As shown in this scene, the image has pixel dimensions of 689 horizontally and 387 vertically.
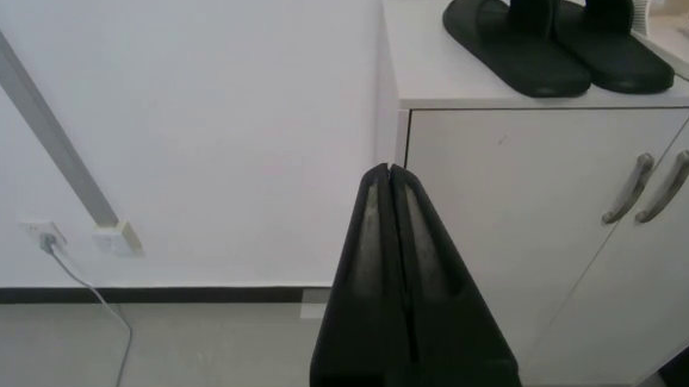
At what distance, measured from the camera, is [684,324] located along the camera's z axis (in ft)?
2.068

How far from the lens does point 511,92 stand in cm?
34.7

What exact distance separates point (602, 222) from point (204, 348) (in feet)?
3.128

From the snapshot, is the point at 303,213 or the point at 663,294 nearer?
the point at 663,294

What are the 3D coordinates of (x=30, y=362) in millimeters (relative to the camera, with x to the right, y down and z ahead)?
(-800, 431, 1002)

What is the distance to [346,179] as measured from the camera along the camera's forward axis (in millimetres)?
801

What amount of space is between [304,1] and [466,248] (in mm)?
427

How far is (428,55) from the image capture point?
406 mm

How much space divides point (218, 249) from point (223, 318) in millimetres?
235

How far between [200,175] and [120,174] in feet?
0.532

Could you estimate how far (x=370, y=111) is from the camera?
69.5cm

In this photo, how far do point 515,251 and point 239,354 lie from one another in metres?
0.787

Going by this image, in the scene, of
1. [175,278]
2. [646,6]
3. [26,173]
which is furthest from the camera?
[175,278]

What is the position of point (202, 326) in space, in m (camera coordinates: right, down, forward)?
(-0.385, 0.360, 1.053)

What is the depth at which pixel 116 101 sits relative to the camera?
694 mm

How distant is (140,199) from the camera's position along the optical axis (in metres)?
0.849

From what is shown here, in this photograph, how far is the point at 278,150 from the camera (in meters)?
0.757

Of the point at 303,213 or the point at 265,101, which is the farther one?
the point at 303,213

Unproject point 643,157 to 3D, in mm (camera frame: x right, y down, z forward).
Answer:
(304, -37, 385)

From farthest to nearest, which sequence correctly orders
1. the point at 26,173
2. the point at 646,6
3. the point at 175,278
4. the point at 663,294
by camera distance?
1. the point at 175,278
2. the point at 26,173
3. the point at 663,294
4. the point at 646,6

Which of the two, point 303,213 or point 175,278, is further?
point 175,278

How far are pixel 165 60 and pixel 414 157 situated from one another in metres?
0.483

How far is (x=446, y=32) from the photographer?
0.451m
